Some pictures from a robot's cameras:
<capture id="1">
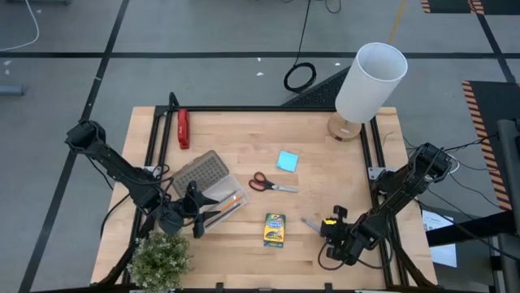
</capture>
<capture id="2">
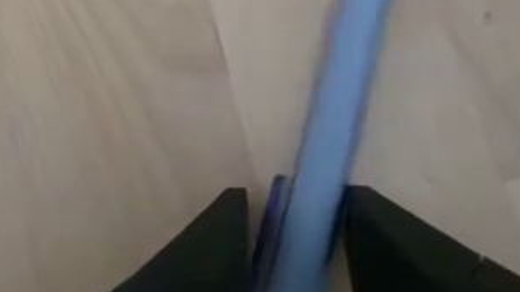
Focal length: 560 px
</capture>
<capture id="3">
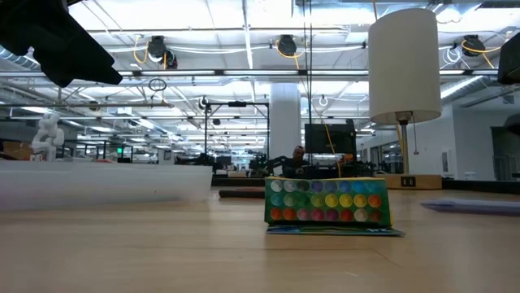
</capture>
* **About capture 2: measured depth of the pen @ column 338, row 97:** 0.10m
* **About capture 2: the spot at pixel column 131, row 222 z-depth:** 0.09m
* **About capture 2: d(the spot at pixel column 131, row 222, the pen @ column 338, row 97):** 0.04m
